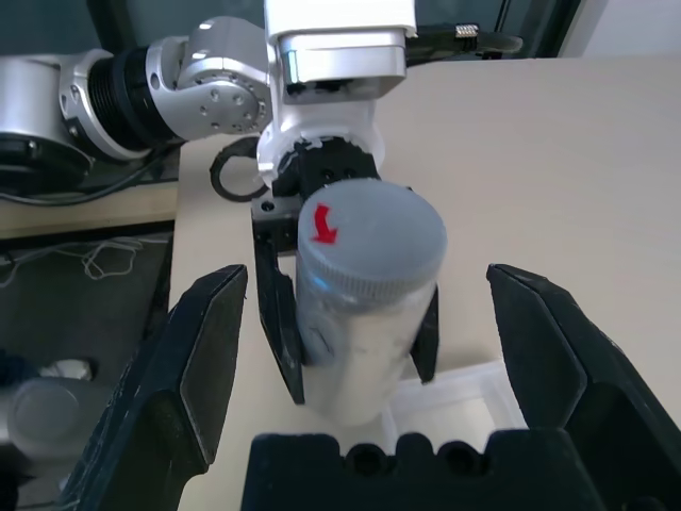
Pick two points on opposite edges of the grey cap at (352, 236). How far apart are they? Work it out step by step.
Actual size ≈ 4.9 cm
Endpoints: (298, 228), (445, 250)
Size in pixels = √((445 − 298)² + (250 − 228)²) = 149 px
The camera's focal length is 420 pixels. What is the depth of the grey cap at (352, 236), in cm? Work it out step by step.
Depth = focal length × actual size / size in pixels = 420 × 4.9 / 149 = 13.8 cm
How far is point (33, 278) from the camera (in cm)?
106.2
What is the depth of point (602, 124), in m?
0.651
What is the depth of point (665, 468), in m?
0.063
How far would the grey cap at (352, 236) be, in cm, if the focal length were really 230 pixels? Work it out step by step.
Depth = focal length × actual size / size in pixels = 230 × 4.9 / 149 = 7.6 cm
